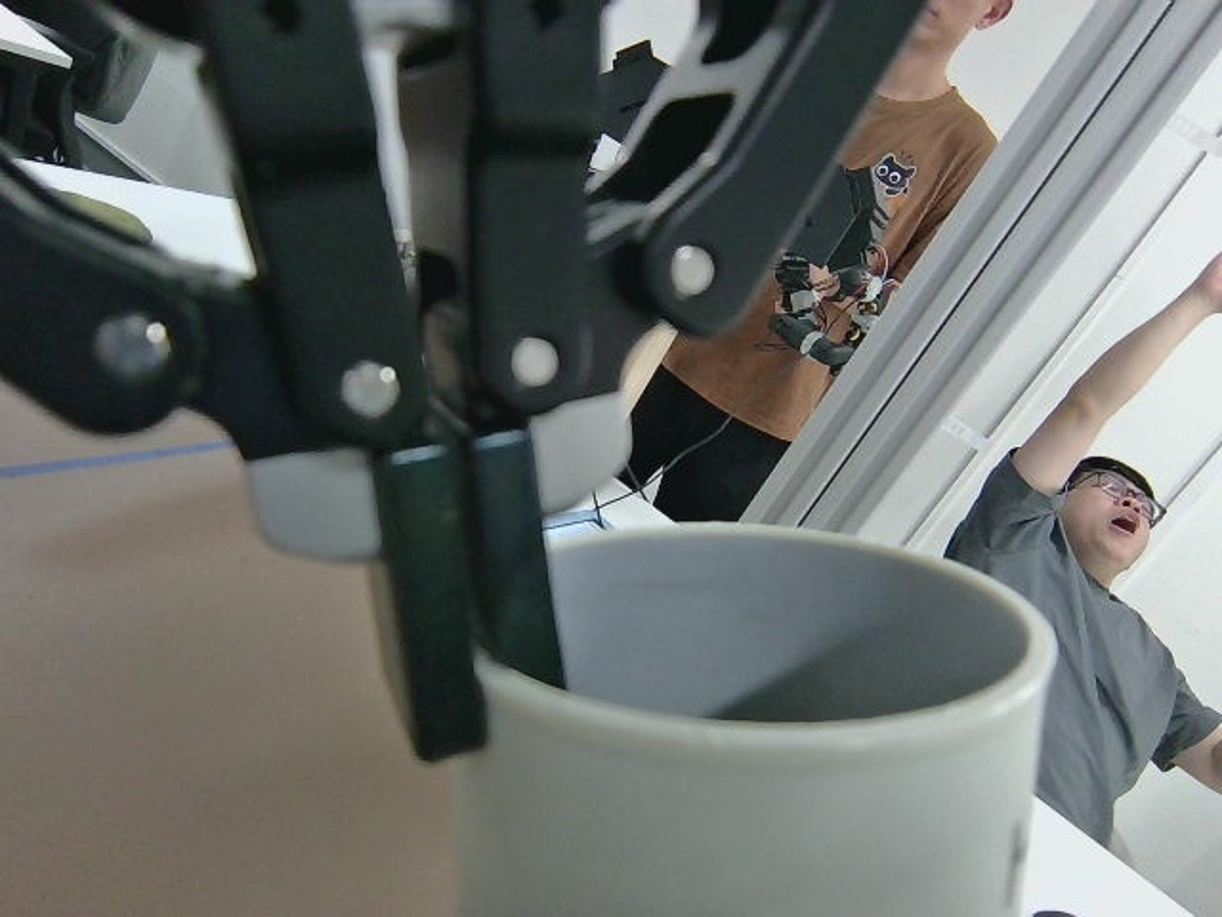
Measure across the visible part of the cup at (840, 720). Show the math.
Physical span ≈ 6.9 cm
Endpoints: (489, 720), (1039, 720)
Span in the image = 1039 - 489 = 550 px
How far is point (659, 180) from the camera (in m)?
0.12
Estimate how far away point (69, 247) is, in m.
0.08
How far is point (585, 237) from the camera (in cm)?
9.6
